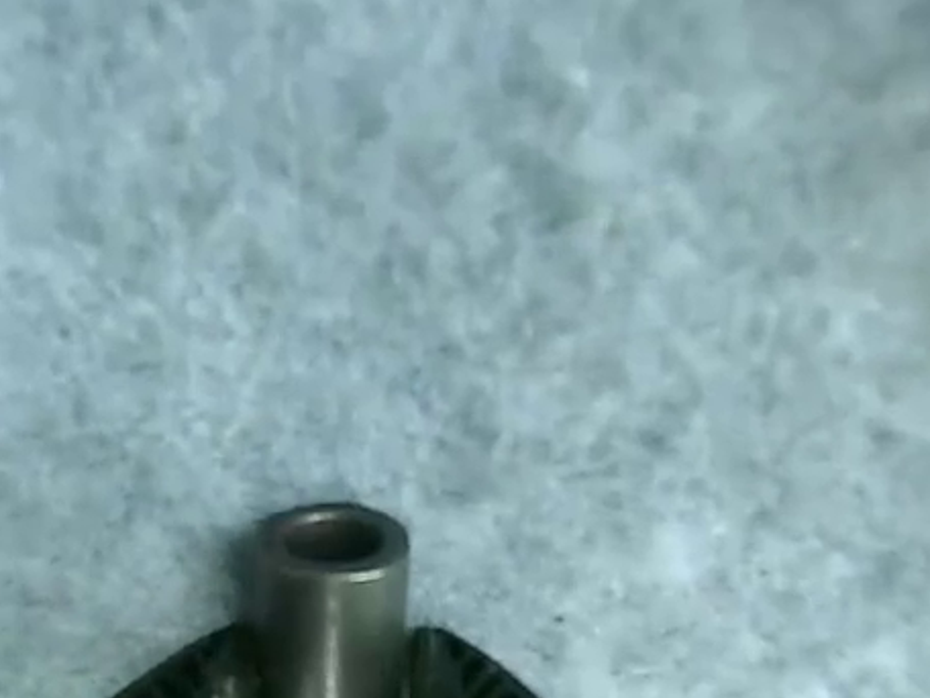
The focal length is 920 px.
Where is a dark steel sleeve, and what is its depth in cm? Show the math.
Location: (325, 652)
Edge pixels: (255, 659), (406, 659)
Size in the image = 406 - 255 = 151 px
True size: about 1.8 cm
Distance = focal length * true size / size in the image = 920 * 1.8 / 151 = 11.0 cm
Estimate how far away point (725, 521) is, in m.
0.11
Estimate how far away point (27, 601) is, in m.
0.12
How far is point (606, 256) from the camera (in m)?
0.10
